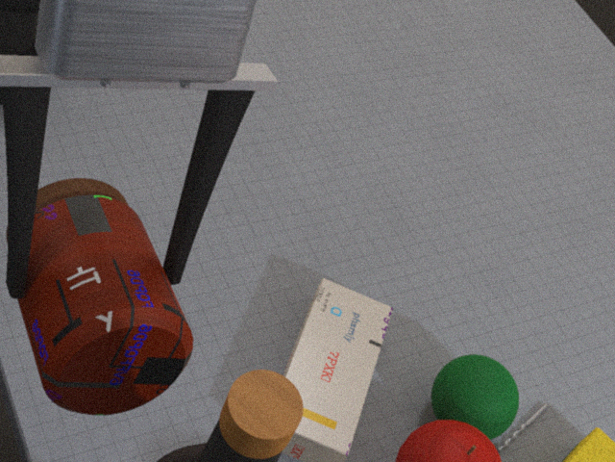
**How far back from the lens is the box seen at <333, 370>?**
69.9 centimetres

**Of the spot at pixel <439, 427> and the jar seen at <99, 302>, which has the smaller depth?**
the jar seen at <99, 302>

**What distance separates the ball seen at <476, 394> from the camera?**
68.7 centimetres

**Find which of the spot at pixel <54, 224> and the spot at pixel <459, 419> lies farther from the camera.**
the spot at pixel <459, 419>

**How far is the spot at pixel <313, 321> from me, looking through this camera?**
72.2 centimetres

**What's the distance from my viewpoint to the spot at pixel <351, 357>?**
71.1 centimetres

